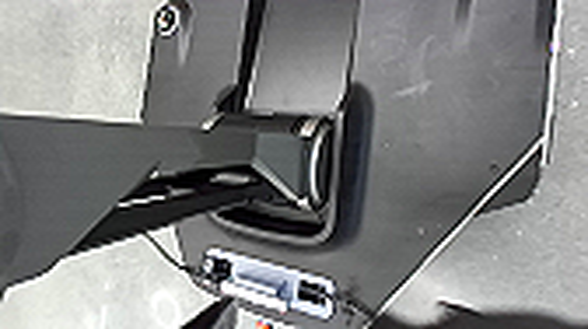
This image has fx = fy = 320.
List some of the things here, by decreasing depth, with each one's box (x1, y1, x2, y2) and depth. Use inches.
1. dark gray metal panel: [144, 0, 248, 126]; 22.9 in
2. dark gray metal panel: [248, 0, 360, 116]; 20.4 in
3. dark gray metal panel: [178, 0, 550, 312]; 15.1 in
4. dark gray metal panel: [0, 116, 252, 287]; 6.3 in

